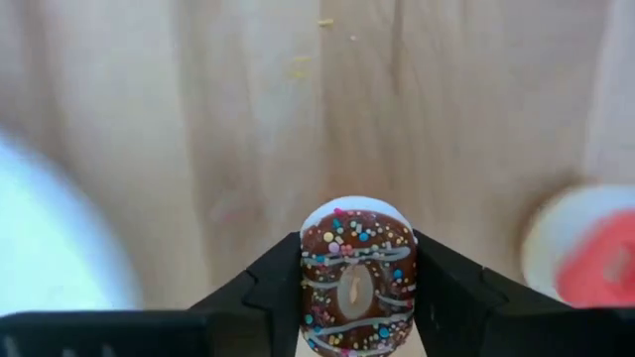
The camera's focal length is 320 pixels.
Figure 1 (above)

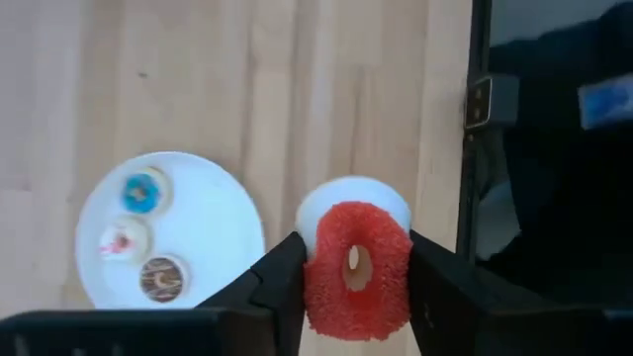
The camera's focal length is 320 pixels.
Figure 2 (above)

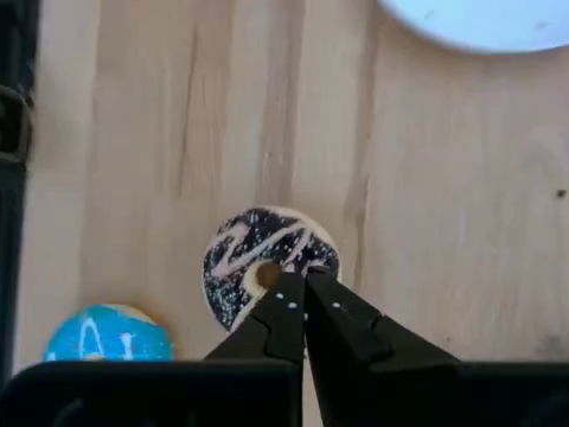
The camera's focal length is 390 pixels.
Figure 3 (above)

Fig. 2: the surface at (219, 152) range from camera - 34 centimetres
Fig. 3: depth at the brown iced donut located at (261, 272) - 22 centimetres
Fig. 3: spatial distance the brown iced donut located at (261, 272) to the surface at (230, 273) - 2 centimetres
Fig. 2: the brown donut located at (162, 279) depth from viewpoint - 33 centimetres
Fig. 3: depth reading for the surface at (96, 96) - 25 centimetres
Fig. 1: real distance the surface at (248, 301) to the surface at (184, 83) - 8 centimetres
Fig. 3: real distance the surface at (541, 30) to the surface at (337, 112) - 12 centimetres
